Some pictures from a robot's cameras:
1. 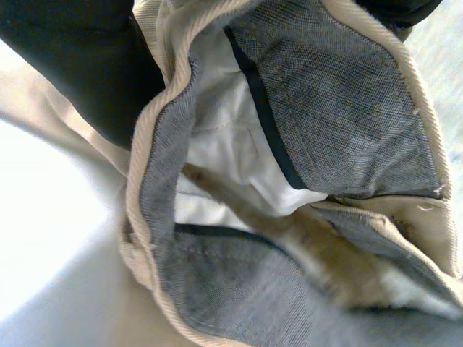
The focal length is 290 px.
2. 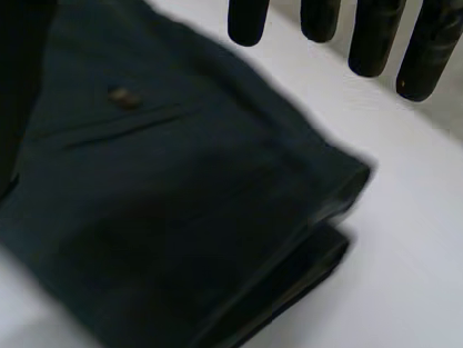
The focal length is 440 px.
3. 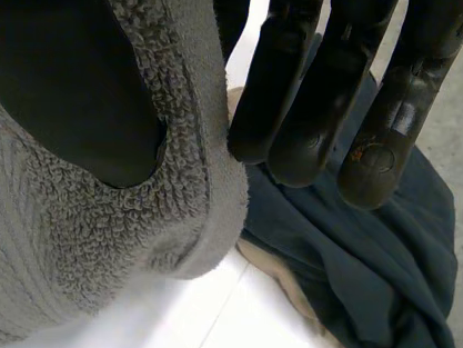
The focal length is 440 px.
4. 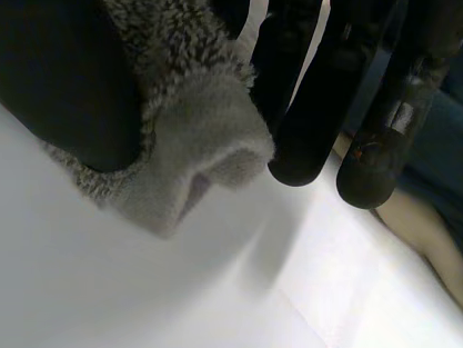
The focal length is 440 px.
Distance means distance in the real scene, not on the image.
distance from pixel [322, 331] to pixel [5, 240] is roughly 10.8 centimeters
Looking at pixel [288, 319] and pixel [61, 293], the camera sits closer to pixel [61, 293].
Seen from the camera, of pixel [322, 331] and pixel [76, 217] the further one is pixel [322, 331].
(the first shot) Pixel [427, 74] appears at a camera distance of 51.5 centimeters.
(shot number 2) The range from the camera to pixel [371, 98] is 56.4 centimeters.
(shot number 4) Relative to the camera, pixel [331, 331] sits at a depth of 15.6 centimeters.
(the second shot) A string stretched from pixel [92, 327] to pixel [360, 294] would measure 15.8 centimeters.
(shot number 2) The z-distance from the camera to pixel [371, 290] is 26.5 centimeters.
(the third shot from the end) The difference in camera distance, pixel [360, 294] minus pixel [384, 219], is -8.0 centimeters.
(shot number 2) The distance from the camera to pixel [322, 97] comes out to 48.6 centimeters.
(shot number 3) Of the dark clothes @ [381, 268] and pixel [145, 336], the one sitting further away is the dark clothes @ [381, 268].
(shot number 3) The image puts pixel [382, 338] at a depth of 29.3 centimeters.
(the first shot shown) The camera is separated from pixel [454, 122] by 51.9 centimeters.
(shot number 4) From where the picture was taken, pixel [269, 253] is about 15.4 centimeters away.
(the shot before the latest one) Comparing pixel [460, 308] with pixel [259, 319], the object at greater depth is pixel [460, 308].
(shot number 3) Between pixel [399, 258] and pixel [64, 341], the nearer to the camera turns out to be pixel [64, 341].
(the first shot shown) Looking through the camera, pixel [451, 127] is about 52.2 centimeters away.
